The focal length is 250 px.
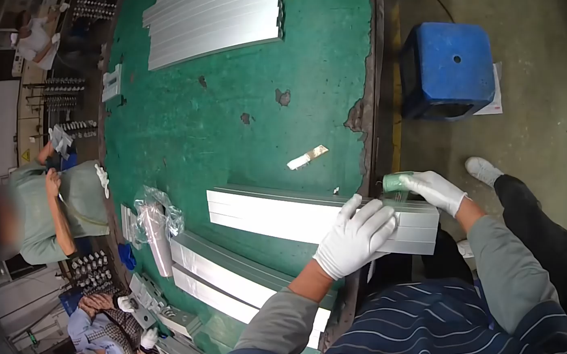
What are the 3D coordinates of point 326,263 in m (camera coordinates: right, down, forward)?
(0.071, 0.153, 0.416)

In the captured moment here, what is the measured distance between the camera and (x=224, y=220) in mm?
554

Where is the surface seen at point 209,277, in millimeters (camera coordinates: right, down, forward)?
(-207, 267, 609)

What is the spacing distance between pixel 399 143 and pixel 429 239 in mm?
797

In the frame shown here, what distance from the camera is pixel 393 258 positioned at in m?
0.806

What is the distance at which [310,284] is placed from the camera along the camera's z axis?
1.284ft

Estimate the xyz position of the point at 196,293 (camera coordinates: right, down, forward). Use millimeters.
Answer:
(-268, 342, 648)

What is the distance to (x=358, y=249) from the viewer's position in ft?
1.260

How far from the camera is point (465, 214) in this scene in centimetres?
34.7

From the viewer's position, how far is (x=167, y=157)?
0.704 meters

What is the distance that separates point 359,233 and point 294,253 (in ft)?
0.784

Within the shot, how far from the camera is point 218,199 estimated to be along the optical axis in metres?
0.557

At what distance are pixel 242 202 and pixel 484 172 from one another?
100.7cm

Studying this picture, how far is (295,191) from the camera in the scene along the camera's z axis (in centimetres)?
55.3

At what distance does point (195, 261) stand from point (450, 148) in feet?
3.674

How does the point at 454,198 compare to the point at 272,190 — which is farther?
the point at 272,190

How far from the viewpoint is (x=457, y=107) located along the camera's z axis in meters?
0.957

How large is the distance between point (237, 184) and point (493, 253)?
0.565 m

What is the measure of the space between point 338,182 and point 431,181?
7.56 inches
